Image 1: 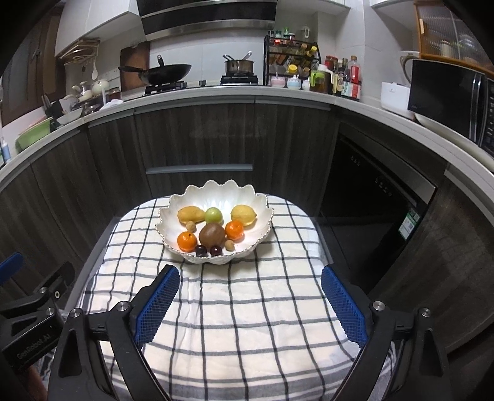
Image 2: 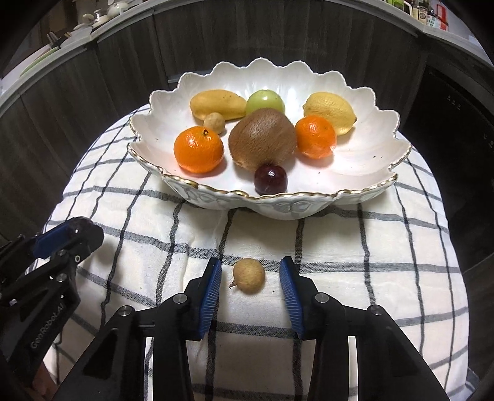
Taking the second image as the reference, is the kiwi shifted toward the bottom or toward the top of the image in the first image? Toward the bottom
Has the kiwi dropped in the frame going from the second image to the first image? Yes
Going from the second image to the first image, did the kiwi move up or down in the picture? Down
